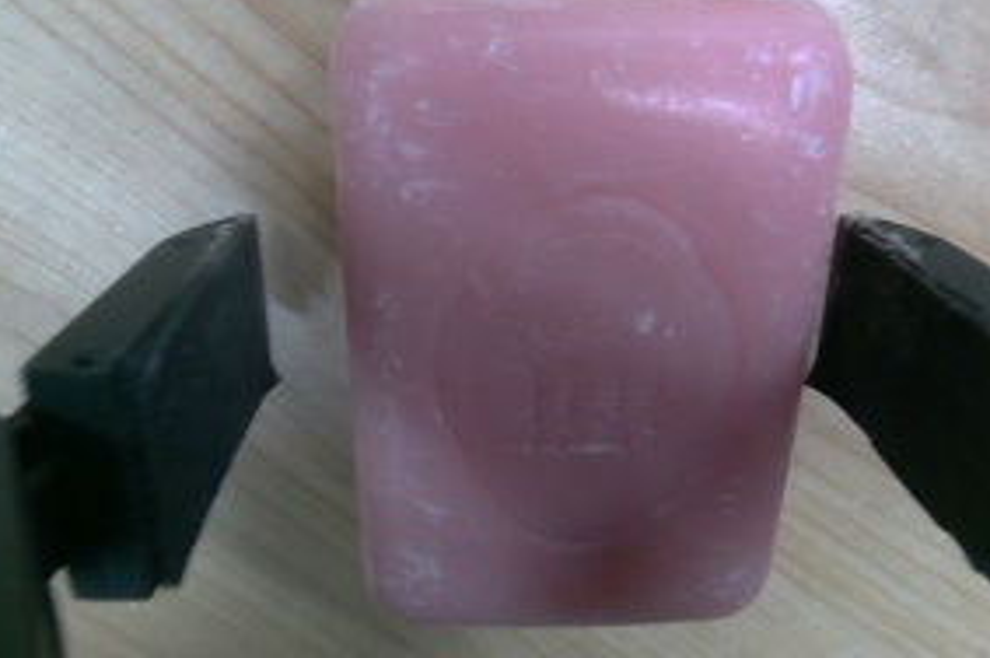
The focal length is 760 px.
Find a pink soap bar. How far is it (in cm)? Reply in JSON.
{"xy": [592, 134], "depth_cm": 6.4}
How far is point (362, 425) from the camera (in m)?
0.077
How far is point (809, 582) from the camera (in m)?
0.125
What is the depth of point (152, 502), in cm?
6.2
